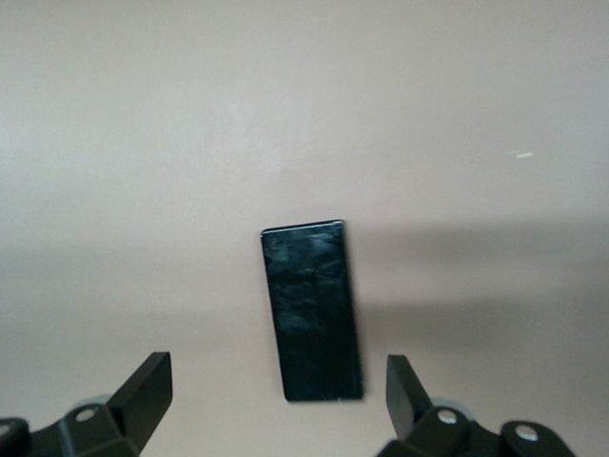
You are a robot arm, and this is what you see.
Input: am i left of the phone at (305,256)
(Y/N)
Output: Y.
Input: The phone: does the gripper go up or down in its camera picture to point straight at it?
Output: Up.
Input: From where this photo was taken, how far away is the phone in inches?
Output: Approx. 12.3in.
